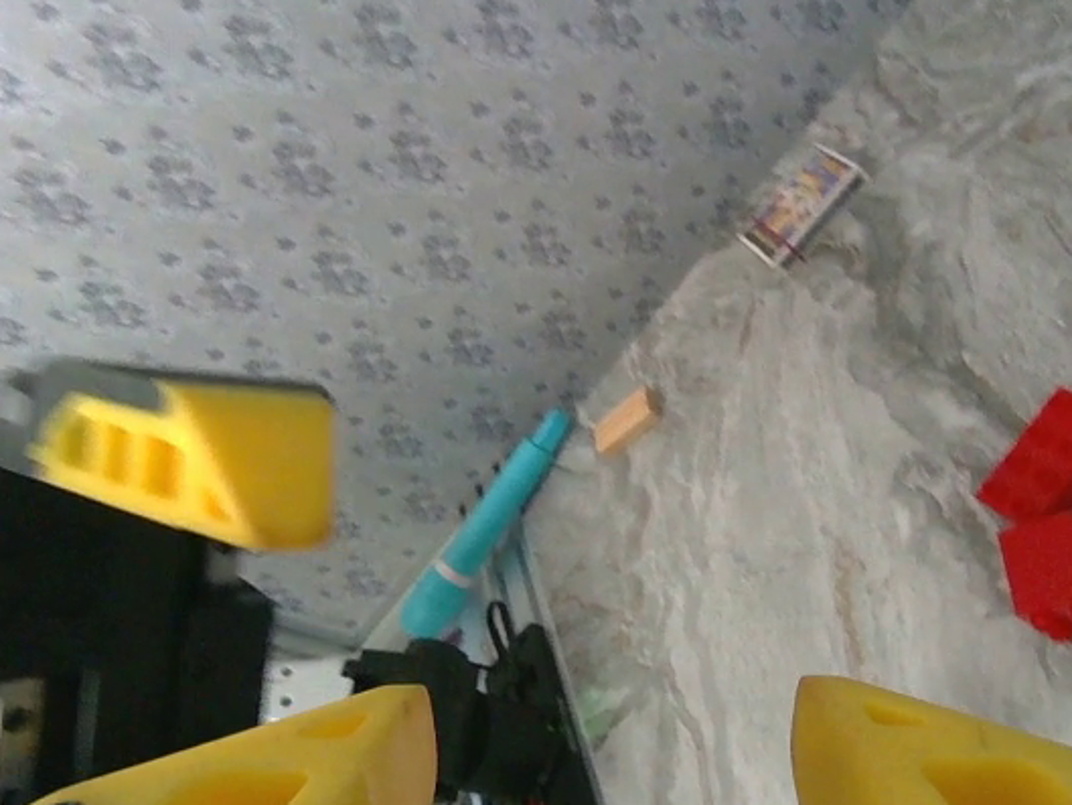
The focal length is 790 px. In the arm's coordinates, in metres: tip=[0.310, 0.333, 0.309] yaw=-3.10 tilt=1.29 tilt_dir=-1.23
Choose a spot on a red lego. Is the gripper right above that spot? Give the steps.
Red lego: at (1056, 459)
Where the gripper would land: below the image
Offset right in the image: about 0.008 m
Offset up in the image: about 0.178 m
Image right, in the arm's axes = (cos(yaw), sin(yaw)) = (cos(-3.10), sin(-3.10)) = (-0.999, -0.042)
Image up, in the arm's axes = (-sin(yaw), cos(yaw)) = (0.042, -0.999)
Move = offset right * image right + offset up * image up = 0.008 * (-0.999, -0.042) + 0.178 * (0.042, -0.999) = (-0.001, -0.178) m
Target = tip + move = (0.310, 0.333) + (-0.001, -0.178) = (0.309, 0.155) m
Length of the move = sqrt((-0.001)^2 + (-0.178)^2) = 0.178 m
Lined up (within 0.02 m)? 0.178 >= 0.02, so no
